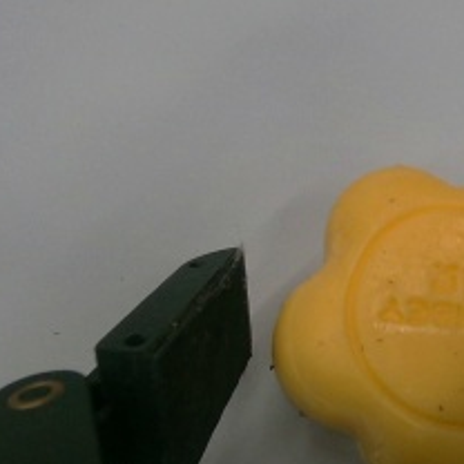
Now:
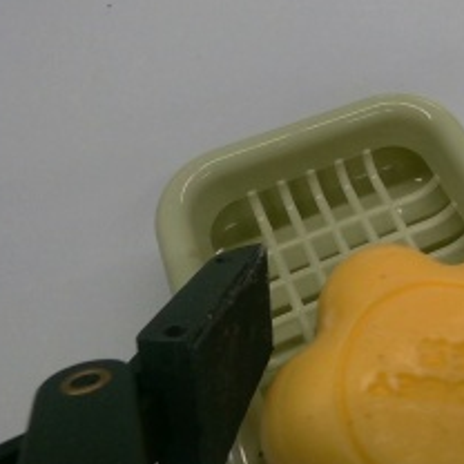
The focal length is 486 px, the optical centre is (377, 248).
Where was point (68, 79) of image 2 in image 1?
out of view
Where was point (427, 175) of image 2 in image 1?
out of view
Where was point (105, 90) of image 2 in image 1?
out of view
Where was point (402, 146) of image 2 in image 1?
out of view
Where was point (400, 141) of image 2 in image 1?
out of view
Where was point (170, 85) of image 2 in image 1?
out of view
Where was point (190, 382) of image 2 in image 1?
on the gripper
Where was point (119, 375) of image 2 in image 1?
on the gripper
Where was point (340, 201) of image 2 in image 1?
out of view
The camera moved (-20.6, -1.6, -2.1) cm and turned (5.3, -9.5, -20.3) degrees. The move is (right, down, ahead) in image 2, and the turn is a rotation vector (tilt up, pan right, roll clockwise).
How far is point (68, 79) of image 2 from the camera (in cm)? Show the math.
Same point in image 1: out of view, so can't triangulate
Depth by eye ≈ 18.0 cm
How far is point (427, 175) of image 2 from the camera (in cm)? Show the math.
Same point in image 1: out of view, so can't triangulate
Depth by eye ≈ 14.1 cm
